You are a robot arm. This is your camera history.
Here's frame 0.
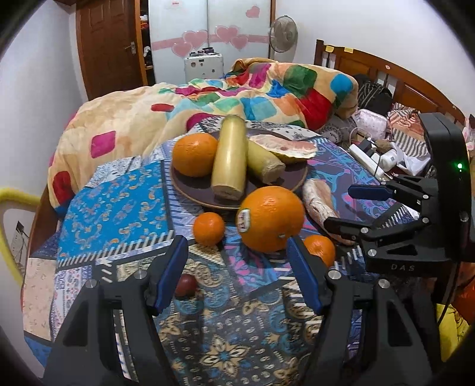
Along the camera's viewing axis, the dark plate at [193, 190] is 219 millimeters out.
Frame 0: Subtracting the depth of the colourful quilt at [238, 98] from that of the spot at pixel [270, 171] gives -347 millimeters.
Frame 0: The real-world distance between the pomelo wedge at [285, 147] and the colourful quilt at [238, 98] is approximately 410 millimeters.
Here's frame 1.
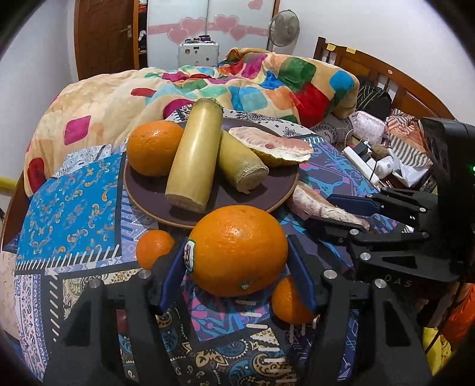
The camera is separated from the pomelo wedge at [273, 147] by 186 millimeters.
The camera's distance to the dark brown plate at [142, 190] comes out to 160 millimeters.
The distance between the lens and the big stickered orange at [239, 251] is 85 millimeters.
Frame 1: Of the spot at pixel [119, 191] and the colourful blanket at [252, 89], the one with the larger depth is the colourful blanket at [252, 89].
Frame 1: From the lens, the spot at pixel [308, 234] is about 155 millimeters away.
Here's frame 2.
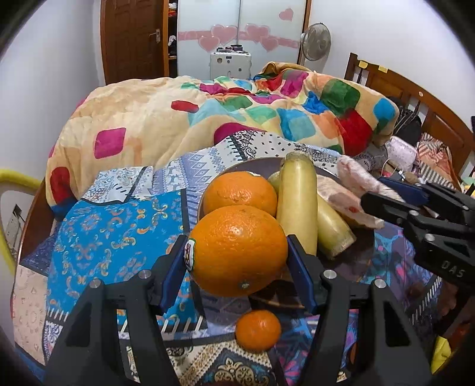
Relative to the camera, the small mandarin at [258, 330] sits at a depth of 97 millimeters.
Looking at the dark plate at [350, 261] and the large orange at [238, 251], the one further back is the dark plate.
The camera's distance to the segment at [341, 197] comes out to 181 millimeters.
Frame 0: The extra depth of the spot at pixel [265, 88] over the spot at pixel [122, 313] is 624 millimeters.
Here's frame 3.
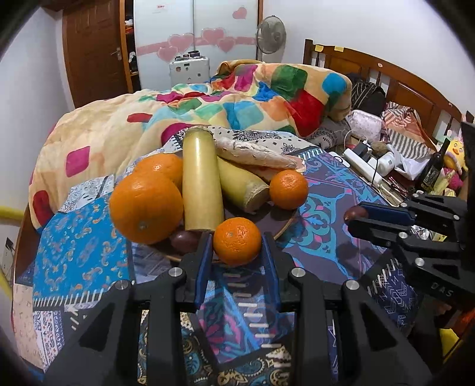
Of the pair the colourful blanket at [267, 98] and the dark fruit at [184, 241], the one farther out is the colourful blanket.
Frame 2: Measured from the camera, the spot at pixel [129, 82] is 576 millimeters away.
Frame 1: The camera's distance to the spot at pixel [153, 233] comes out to 119 millimeters.
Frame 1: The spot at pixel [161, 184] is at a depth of 175 millimeters.
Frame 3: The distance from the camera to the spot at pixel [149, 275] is 141 millimeters.
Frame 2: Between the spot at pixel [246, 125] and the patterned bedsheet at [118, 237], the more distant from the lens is the spot at pixel [246, 125].
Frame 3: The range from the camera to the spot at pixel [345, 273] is 136 millimeters.
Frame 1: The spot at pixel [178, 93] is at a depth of 406 millimeters.
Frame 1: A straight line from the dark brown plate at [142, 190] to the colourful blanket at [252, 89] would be 508 millimeters long.
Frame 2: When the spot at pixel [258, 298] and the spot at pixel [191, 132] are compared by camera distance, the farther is the spot at pixel [191, 132].
